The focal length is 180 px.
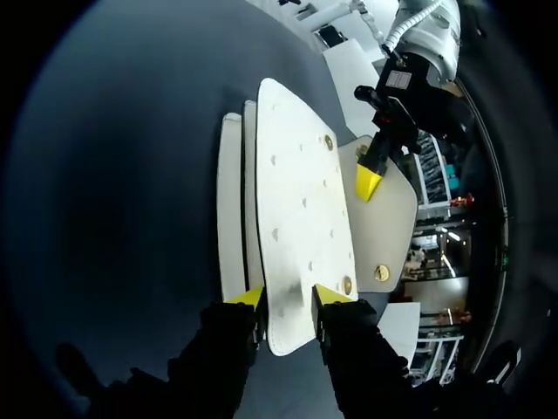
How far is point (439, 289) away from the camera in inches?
94.11

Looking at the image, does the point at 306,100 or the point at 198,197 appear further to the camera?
the point at 306,100

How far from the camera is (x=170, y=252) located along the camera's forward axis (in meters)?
0.104

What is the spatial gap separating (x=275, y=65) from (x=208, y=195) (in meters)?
0.253

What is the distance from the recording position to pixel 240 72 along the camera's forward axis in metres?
0.167

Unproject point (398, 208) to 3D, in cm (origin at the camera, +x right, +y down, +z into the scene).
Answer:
(11.7, -0.9, 17.1)

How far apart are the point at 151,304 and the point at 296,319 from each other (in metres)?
0.099

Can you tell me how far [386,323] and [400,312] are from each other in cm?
9.5

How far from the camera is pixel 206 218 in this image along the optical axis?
0.425 feet

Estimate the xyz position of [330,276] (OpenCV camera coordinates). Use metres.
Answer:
(0.034, 0.050, 0.145)

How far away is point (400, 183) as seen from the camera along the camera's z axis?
0.170 meters

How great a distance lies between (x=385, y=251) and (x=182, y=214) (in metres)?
0.194

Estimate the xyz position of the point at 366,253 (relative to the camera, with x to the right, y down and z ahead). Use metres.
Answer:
(0.088, 0.042, 0.194)

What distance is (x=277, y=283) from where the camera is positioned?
0.104m

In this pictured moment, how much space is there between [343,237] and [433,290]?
12.456 ft

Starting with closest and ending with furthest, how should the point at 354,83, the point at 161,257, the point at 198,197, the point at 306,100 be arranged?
the point at 161,257
the point at 198,197
the point at 306,100
the point at 354,83

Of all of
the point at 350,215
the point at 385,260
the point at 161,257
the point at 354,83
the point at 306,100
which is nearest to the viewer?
the point at 161,257

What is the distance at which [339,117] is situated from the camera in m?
0.404

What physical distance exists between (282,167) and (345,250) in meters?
0.101

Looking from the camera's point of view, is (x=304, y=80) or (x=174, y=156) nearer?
(x=174, y=156)

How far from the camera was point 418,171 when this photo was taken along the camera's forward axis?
78.79 inches

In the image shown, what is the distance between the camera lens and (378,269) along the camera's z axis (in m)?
0.179

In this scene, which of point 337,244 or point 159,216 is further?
point 337,244
